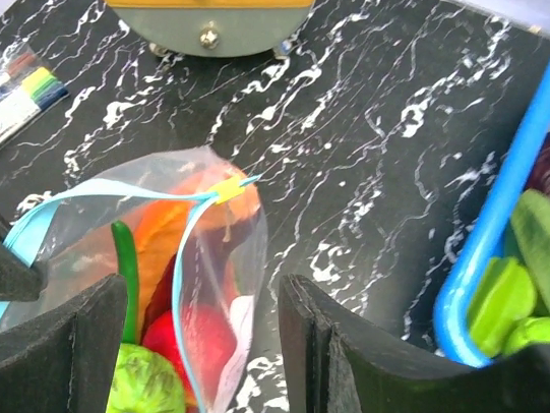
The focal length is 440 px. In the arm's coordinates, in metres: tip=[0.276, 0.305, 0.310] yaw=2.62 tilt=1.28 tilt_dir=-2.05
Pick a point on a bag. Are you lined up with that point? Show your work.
Bag: at (201, 282)
Where the gripper would land if lowered vertically: (260, 368)
Offset right in the image ≈ -0.013 m
Offset up in the image ≈ 0.020 m
Image right, in the arm's axes = (cos(yaw), sin(yaw)) = (cos(2.62), sin(2.62)) = (-0.867, 0.498)
Image up, in the arm's axes = (-sin(yaw), cos(yaw)) = (-0.498, -0.867)
Move = offset right × image right + offset up × image up = -0.013 × (-0.867, 0.498) + 0.020 × (-0.498, -0.867) = (0.001, -0.024) m
Goal = tip + move = (0.276, 0.305) + (0.001, -0.024) = (0.277, 0.281) m
Distance to move = √(0.001² + (-0.024)²) = 0.024 m
Lined up (within 0.02 m)? 0.024 ≥ 0.02, so no
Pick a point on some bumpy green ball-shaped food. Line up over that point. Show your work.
Bumpy green ball-shaped food: at (144, 412)
Where the gripper would land if lowered vertically: (260, 368)
Offset right in the image ≈ -0.053 m
Offset up in the image ≈ -0.038 m
Image right, in the arm's axes = (cos(yaw), sin(yaw)) = (cos(2.62), sin(2.62)) = (-0.867, 0.498)
Image up, in the arm's axes = (-sin(yaw), cos(yaw)) = (-0.498, -0.867)
Move = offset right × image right + offset up × image up = -0.053 × (-0.867, 0.498) + (-0.038) × (-0.498, -0.867) = (0.065, 0.007) m
Goal = tip + move = (0.276, 0.305) + (0.065, 0.007) = (0.341, 0.312) m
Distance to move = √(0.065² + 0.007²) = 0.065 m
Lined up before moving (within 0.02 m)? 0.065 ≥ 0.02, so no
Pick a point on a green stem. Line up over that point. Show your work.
Green stem: at (121, 232)
Where the gripper would land if lowered vertically: (260, 368)
Offset right in the image ≈ -0.049 m
Offset up in the image ≈ 0.042 m
Image right, in the arm's axes = (cos(yaw), sin(yaw)) = (cos(2.62), sin(2.62)) = (-0.867, 0.498)
Image up, in the arm's axes = (-sin(yaw), cos(yaw)) = (-0.498, -0.867)
Move = offset right × image right + offset up × image up = -0.049 × (-0.867, 0.498) + 0.042 × (-0.498, -0.867) = (0.022, -0.061) m
Goal = tip + move = (0.276, 0.305) + (0.022, -0.061) = (0.298, 0.244) m
Distance to move = √(0.022² + (-0.061)²) = 0.065 m
Lined up before moving (within 0.02 m)? 0.065 ≥ 0.02, so no
